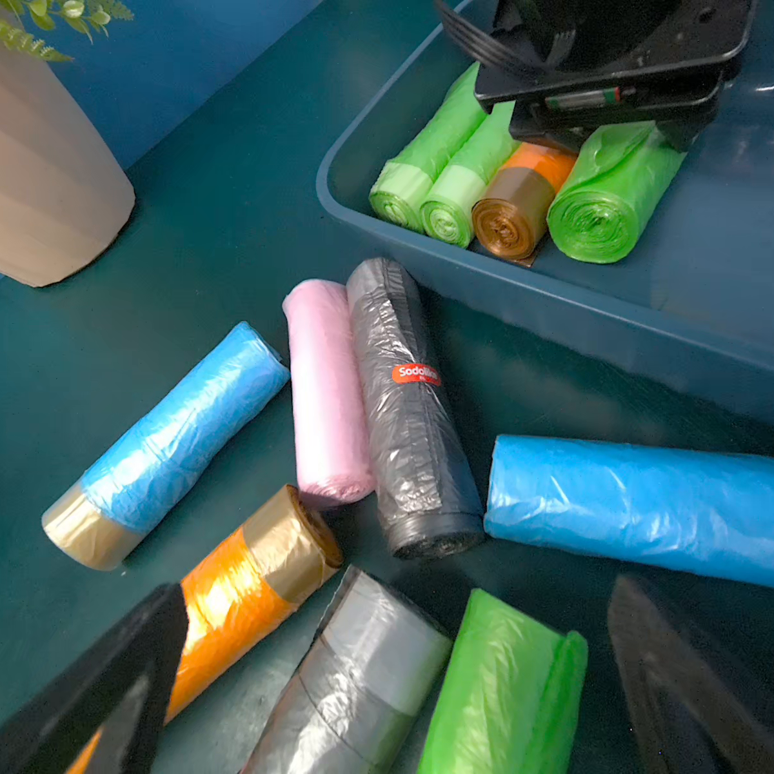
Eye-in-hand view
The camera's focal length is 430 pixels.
**Question:** Suppose a camera move to centre the blue roll at column 773, row 522 is too large. Which side of centre will the blue roll at column 773, row 522 end up on, left or right?
**Answer:** left

**Question:** Suppose both were swapped for identical balls at the same spots. Which ball would appear tinier, the pink roll at column 330, row 417 or the bright green roll at column 511, row 694?
**Answer:** the pink roll

**Question:** Which way do you tap the blue roll at column 773, row 522, left or right in this view, to open the gap between it and the dark grey roll at column 425, row 482?
**Answer:** right

**Question:** Which way does the bright green roll at column 511, row 694 travel if it's shoved outward, away from the photo's middle, right or left?
**Answer:** right

